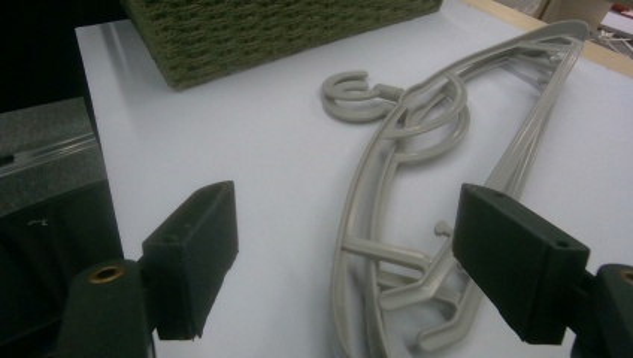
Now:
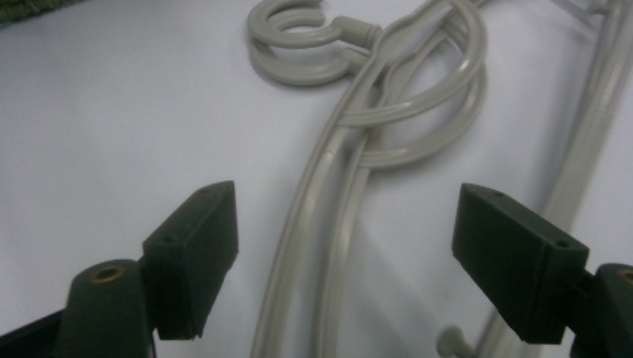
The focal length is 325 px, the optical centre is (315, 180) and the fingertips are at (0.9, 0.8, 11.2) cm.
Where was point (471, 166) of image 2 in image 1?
[461, 168]
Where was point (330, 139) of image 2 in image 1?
[374, 145]
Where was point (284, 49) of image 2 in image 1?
[344, 102]
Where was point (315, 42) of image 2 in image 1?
[363, 97]
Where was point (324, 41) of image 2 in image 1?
[369, 97]
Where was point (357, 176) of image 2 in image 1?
[389, 168]
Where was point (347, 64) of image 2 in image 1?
[383, 110]
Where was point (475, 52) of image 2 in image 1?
[460, 99]
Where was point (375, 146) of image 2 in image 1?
[401, 151]
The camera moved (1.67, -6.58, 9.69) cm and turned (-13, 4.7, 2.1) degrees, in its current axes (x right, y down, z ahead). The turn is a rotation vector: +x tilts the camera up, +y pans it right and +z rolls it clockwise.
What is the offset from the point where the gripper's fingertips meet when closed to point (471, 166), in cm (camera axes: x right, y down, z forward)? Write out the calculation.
Same point in image 1: (461, 168)
Lens distortion: small
Corrected for the turn = (461, 168) rotated by (13, -4.7, -2.1) degrees = (433, 89)
Parallax in y = 89 - 166 = -77 px
Pixels from centre = 89 - 180 = -91 px
Depth = (focal length * move down - pixels from centre * move ahead) / parallax = (325 * (-6.58) - (-91) * 9.69) / (-77) = (-2138.5 - (-881.79)) / (-77) = -1256.71 / (-77) = 16.3 cm
Right of the camera = (x - centre x) * depth / focal length = (471 - 315) * 16.3 / 325 = 7.8 cm
Down from the camera = (y - centre y) * depth / focal length = (166 - 180) * 16.3 / 325 = -0.7 cm
From the fingertips = (right, down, depth) - fingertips = (7.8, -0.7, 16.3) - (0.9, 0.8, 11.2) = (6.9, -1.5, 5.1) cm
Would closing now pinch that exact spot? no
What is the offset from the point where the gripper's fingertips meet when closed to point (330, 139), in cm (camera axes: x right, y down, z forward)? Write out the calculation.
Same point in image 1: (374, 145)
Lens distortion: small
Corrected for the turn = (374, 145) rotated by (13, -4.7, -2.1) degrees = (346, 66)
Parallax in y = 66 - 139 = -73 px
Pixels from centre = 66 - 180 = -114 px
Depth = (focal length * move down - pixels from centre * move ahead) / parallax = (325 * (-6.58) - (-114) * 9.69) / (-73) = (-2138.5 - (-1104.66)) / (-73) = -1033.84 / (-73) = 14.2 cm
Right of the camera = (x - centre x) * depth / focal length = (330 - 315) * 14.2 / 325 = 0.7 cm
Down from the camera = (y - centre y) * depth / focal length = (139 - 180) * 14.2 / 325 = -1.8 cm
From the fingertips = (right, down, depth) - fingertips = (0.7, -1.8, 14.2) - (0.9, 0.8, 11.2) = (-0.2, -2.6, 3.0) cm
Would closing now pinch that exact spot? no
